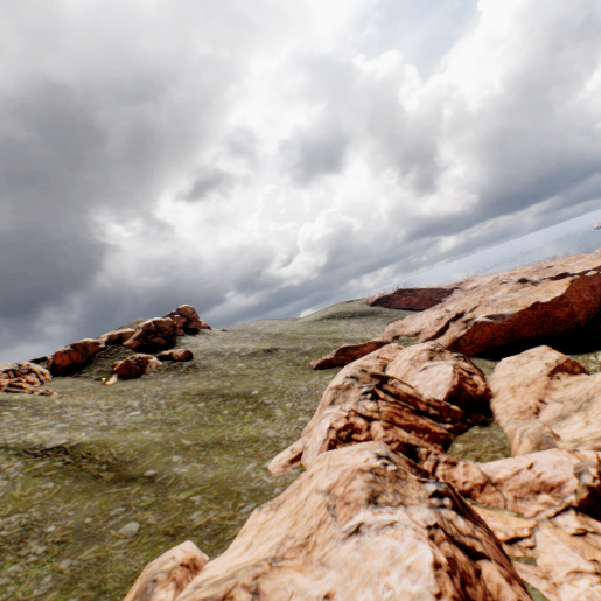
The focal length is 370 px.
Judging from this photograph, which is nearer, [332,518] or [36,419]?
[332,518]

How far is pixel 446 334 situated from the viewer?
69211 millimetres

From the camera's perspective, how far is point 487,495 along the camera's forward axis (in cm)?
2659

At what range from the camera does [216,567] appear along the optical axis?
2256 cm

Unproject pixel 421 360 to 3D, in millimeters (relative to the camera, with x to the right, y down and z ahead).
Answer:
(15972, 7859, 48125)

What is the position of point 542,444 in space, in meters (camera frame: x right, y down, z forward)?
(19.26, 11.47, 28.96)

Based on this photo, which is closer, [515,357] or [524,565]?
[524,565]

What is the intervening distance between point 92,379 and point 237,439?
38.3 meters

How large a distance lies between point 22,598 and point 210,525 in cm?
1021

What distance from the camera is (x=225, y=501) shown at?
97.0ft

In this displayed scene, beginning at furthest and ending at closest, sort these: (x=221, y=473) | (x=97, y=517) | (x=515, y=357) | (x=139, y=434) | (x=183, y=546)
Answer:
(x=515, y=357), (x=139, y=434), (x=221, y=473), (x=97, y=517), (x=183, y=546)

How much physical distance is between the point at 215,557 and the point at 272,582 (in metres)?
7.39

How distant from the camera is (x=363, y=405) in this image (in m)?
34.6

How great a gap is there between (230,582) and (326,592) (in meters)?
5.05

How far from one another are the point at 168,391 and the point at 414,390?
36176mm

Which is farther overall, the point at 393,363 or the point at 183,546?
the point at 393,363

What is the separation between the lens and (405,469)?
23.7 meters

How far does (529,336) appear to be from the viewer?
6230cm

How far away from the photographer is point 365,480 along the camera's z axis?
2109 centimetres

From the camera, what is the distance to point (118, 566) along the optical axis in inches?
961

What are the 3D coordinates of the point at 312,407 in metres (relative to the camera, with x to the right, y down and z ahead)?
(1.62, 13.24, 46.62)

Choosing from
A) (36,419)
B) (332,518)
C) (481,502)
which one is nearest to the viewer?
(332,518)

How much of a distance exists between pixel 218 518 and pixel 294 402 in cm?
2191
